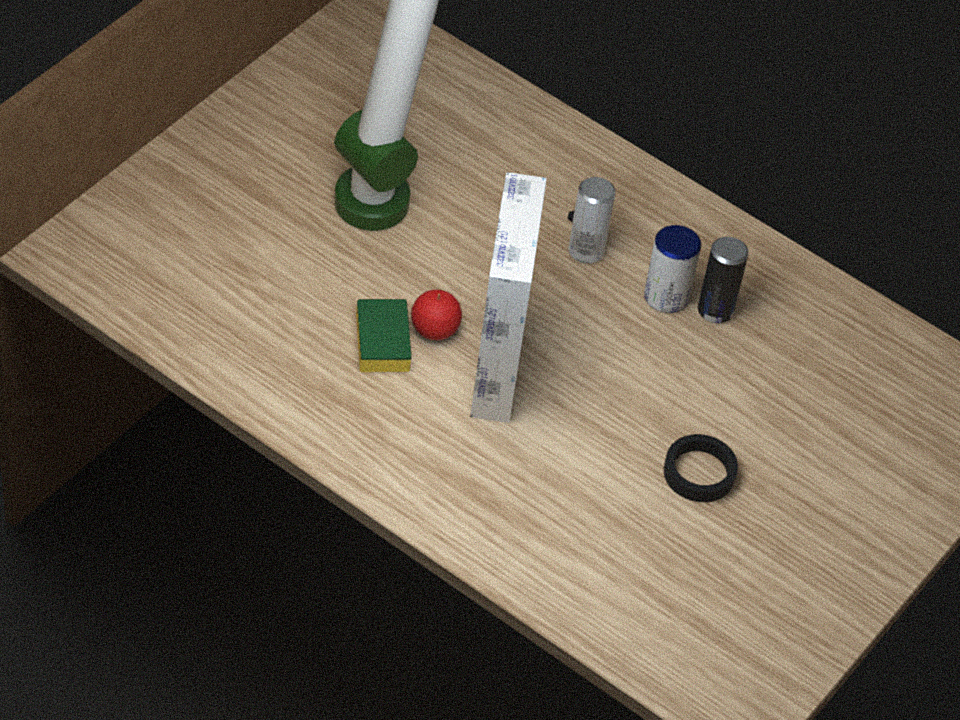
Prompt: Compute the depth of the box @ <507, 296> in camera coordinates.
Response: 3.42 m.

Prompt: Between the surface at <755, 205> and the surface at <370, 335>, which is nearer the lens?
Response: The surface at <370, 335>.

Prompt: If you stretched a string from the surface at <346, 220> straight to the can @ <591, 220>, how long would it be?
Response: 0.36 m.

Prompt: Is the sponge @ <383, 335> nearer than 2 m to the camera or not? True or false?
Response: False.

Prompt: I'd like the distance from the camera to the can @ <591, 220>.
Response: 3.75 m.

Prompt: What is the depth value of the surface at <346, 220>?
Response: 3.83 m.

